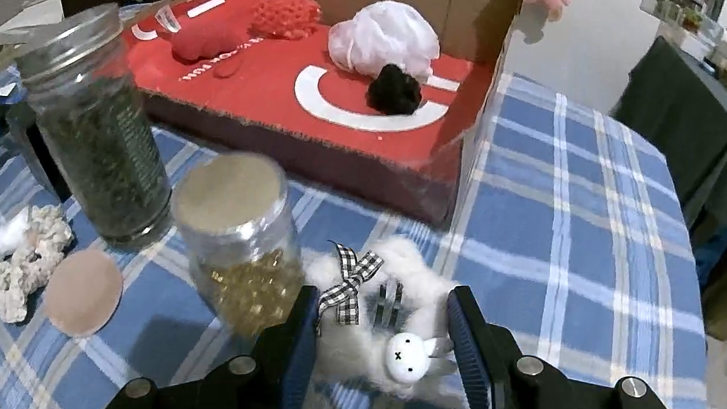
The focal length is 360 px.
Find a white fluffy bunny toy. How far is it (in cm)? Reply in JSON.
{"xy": [384, 320], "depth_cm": 11.4}
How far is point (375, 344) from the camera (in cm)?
10.6
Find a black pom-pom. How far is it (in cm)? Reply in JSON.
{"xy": [393, 93], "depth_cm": 26.6}
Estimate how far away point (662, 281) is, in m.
0.19
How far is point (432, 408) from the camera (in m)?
0.13
